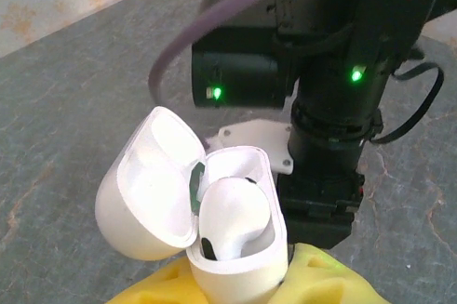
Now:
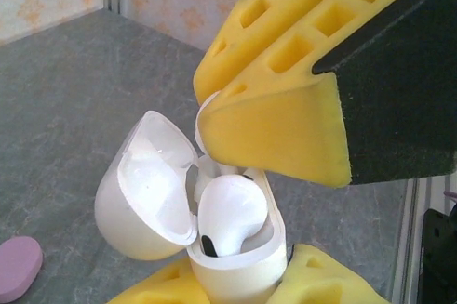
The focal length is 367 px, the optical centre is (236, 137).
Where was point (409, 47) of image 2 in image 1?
moved
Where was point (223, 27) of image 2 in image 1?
moved
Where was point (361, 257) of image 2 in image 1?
out of view
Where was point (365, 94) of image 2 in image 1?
moved
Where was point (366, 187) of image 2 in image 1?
out of view
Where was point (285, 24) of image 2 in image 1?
out of view
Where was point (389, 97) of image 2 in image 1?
moved
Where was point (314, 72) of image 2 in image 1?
moved
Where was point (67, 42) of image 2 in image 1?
out of view
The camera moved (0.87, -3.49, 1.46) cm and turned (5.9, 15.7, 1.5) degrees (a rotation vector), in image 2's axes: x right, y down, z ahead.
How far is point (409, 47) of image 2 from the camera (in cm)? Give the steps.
Same point in image 1: it moved, so can't triangulate
Depth by eye ≈ 7.2 cm
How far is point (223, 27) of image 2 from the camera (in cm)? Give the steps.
Same point in image 1: it moved, so can't triangulate
Depth by eye ≈ 11.4 cm
